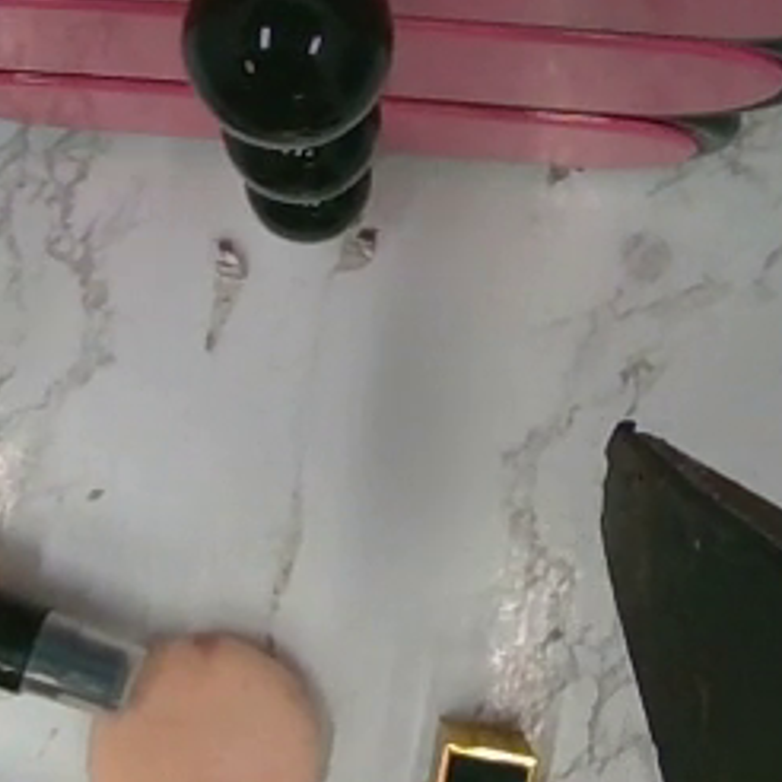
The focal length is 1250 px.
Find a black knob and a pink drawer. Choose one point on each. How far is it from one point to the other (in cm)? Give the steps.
Black knob: at (287, 20), depth ≈ 17.1 cm
Pink drawer: at (11, 33), depth ≈ 23.9 cm
Difference in the image plane ≈ 5.3 cm
Depth difference = 23.9 - 17.1 = 6.8 cm
Distance = √(difference in the image plane² + depth difference²) = √(5.3² + 6.8²) = 8.6 cm
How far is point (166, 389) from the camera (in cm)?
33.0
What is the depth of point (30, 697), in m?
0.326
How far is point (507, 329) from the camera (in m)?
0.326
